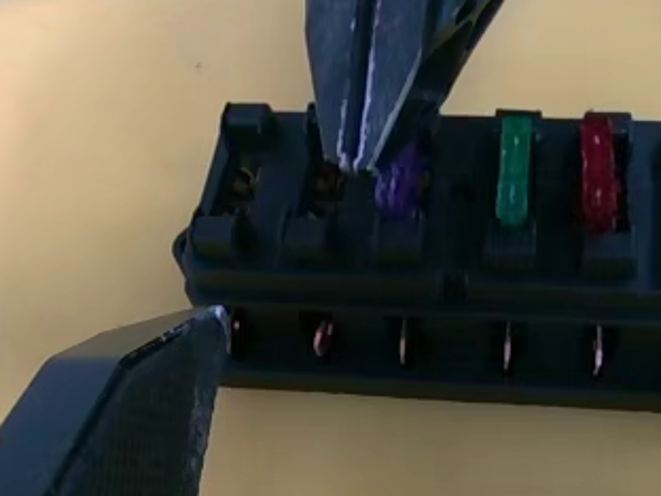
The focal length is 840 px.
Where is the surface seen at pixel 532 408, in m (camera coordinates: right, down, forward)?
(0.035, 0.027, 0.139)

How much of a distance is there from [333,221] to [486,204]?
2.4 centimetres

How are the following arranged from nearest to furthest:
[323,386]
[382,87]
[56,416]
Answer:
1. [56,416]
2. [382,87]
3. [323,386]

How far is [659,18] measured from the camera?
18.1 cm

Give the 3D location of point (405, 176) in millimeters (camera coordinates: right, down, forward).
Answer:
(12, -11, 128)

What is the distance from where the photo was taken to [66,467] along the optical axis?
0.07 meters

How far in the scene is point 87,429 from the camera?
7.0 centimetres

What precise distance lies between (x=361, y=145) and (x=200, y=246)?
0.106ft

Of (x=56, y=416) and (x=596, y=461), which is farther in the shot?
(x=596, y=461)

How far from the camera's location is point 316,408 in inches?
5.77

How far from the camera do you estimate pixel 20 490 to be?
0.07m

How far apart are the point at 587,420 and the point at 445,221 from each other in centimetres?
4.2

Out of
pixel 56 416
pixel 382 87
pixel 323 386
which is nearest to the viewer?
pixel 56 416

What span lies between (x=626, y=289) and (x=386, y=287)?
1.42 inches

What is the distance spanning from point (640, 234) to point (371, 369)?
1.94 inches

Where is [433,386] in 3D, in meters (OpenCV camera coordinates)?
(0.017, 0.023, 0.138)

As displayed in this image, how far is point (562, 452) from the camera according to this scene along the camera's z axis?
134 millimetres

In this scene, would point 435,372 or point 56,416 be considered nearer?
point 56,416

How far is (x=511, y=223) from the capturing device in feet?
0.41

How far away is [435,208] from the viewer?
13.2 centimetres

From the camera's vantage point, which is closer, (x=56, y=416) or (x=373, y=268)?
(x=56, y=416)

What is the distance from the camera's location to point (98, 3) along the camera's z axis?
8.27 inches

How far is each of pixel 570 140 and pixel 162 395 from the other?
0.268 ft
